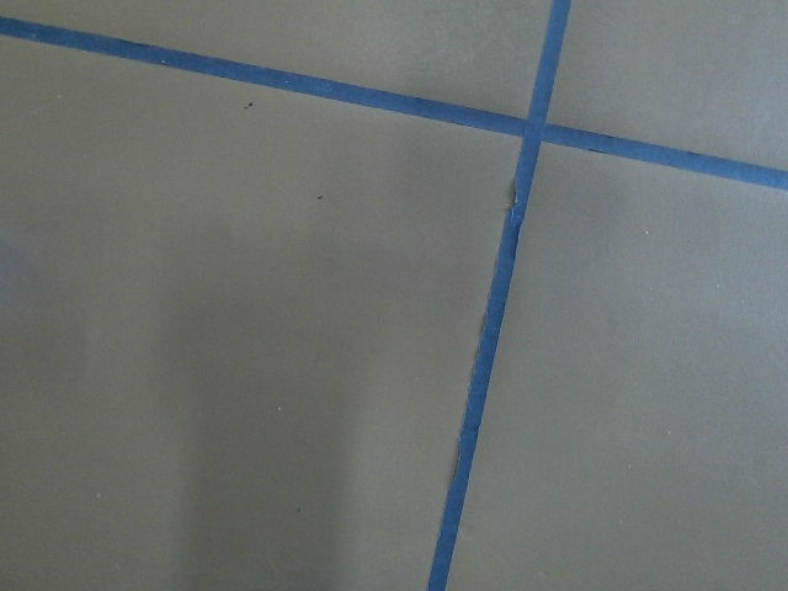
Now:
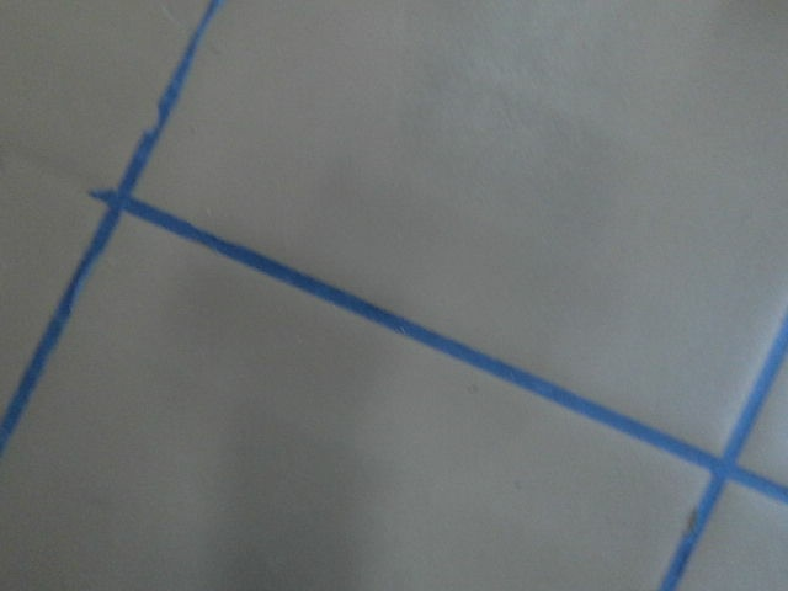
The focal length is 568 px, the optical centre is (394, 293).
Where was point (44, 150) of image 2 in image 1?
out of view
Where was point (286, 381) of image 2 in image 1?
[24, 116]
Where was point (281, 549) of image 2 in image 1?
[61, 290]
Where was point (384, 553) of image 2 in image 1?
[165, 269]
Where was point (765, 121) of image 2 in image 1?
out of view
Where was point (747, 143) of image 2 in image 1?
out of view
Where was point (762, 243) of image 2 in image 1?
out of view
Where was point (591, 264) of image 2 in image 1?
out of view
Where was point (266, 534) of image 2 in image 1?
[42, 278]
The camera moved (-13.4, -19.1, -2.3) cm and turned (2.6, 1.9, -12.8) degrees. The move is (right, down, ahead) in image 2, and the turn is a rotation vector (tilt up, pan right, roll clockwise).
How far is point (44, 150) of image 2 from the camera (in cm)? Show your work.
Match in image 1: out of view, so can't triangulate
Depth ≈ 35.7 cm
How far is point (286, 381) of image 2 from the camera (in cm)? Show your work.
Match in image 1: (24, 116)
Lens distortion: small
With the camera's turn undone = (24, 116) rotated by (-2.6, -1.9, 12.8) degrees = (49, 61)
Shift in y = 61 − 381 = -320 px
Pixels from centre = 61 − 293 = -232 px
Depth = (focal length × move down − pixels from centre × move ahead) ÷ shift = (568 × (-19.1) − (-232) × (-2.3)) ÷ (-320) = (-10848.8 − 533.6) ÷ (-320) = -11382.4 ÷ (-320) = 35.6 cm
